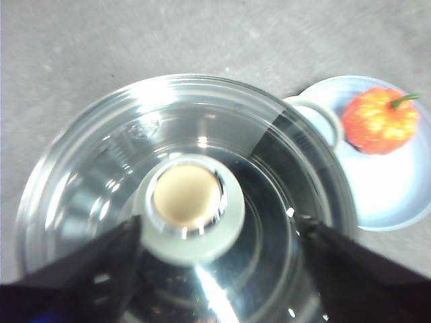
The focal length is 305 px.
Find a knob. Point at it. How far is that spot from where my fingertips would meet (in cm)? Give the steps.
Where the fingertips would meet: pixel (220, 223), depth ≈ 13.3 cm
Knob: pixel (187, 196), depth ≈ 17.8 cm
Ahead = object depth - fingertip depth = 17.8 - 13.3 = 4.5 cm
Right of the fingertips ≈ -1.9 cm
Down from the fingertips ≈ -0.6 cm
Distance = sqrt(ahead^2 + right^2 + down^2) = sqrt(4.5^2 + (-1.9)^2 + (-0.6)^2) = 4.9 cm
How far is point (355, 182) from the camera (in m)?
0.388
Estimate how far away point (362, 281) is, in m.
0.085
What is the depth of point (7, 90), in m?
0.420
